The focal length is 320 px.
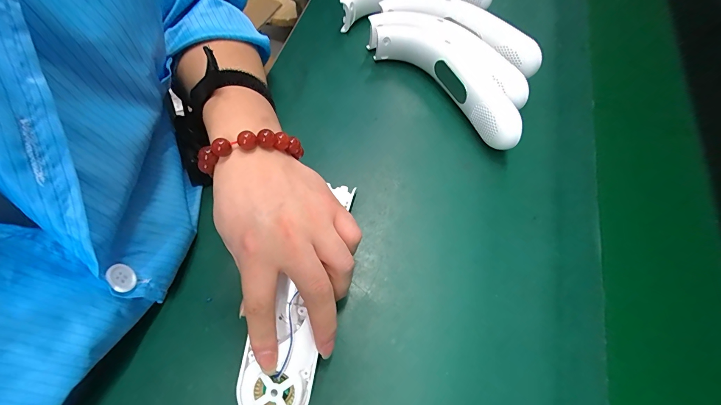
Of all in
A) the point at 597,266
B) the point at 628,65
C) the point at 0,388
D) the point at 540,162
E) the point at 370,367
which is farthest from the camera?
the point at 628,65

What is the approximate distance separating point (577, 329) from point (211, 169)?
12.82 inches

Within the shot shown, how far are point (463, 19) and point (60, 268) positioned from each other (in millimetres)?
435

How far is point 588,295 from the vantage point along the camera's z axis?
279 mm

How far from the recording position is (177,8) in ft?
0.88

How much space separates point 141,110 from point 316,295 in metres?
0.17

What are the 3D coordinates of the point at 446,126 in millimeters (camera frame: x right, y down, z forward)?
(99, -87, 363)

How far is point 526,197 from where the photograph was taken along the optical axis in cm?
33.9

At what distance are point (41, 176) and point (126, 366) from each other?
0.567 ft

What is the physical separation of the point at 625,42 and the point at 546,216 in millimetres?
393

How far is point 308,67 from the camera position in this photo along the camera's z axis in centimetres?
39.8

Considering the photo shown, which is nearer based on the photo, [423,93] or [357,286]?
[357,286]

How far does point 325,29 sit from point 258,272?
0.36m

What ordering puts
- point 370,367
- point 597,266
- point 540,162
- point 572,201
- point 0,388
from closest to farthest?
1. point 0,388
2. point 370,367
3. point 597,266
4. point 572,201
5. point 540,162

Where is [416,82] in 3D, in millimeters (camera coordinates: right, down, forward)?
(69, -147, 388)

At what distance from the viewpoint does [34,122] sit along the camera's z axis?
5.62 inches

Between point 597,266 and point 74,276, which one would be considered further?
point 597,266

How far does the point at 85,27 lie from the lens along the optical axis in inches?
6.76

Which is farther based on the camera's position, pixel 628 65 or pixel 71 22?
pixel 628 65

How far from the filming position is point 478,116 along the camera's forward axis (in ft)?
1.09

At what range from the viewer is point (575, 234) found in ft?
0.99

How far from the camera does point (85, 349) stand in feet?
0.64

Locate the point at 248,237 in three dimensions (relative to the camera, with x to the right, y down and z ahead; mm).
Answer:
(-74, 23, 209)
